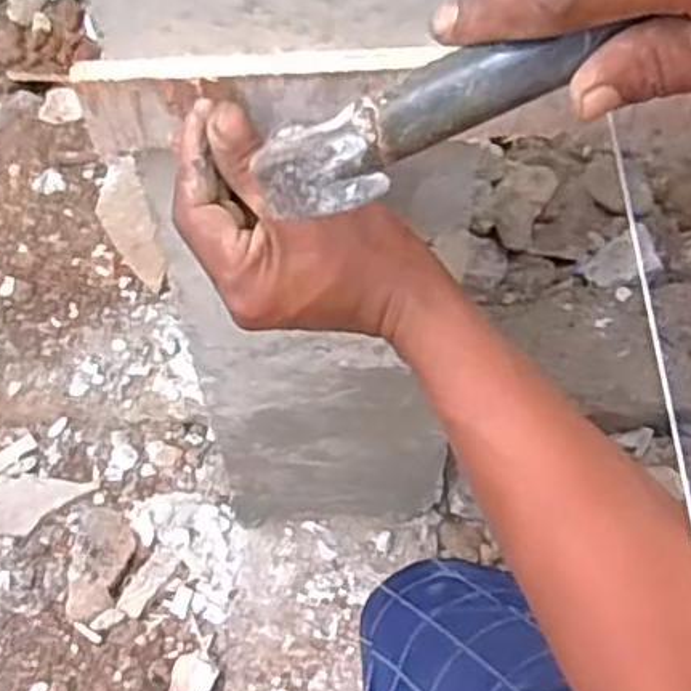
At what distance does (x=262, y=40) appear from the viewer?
422mm

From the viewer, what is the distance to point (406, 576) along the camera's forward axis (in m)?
0.640

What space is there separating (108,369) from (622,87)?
0.691 meters

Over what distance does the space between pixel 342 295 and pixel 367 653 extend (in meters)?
0.310

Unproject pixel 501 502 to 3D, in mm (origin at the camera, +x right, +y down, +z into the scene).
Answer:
(63, 65, 368)

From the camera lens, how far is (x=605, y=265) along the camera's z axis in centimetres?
93.8

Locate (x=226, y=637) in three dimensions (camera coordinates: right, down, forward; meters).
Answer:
(-0.098, 0.241, 0.725)

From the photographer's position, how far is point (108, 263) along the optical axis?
3.224 ft

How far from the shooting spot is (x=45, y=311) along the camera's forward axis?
95.4 centimetres

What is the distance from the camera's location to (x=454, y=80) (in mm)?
314

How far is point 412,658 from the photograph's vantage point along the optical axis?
1.876ft

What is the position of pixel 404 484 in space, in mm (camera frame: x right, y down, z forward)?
(48, 116, 741)

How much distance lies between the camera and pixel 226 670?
27.81 inches

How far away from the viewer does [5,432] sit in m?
0.883
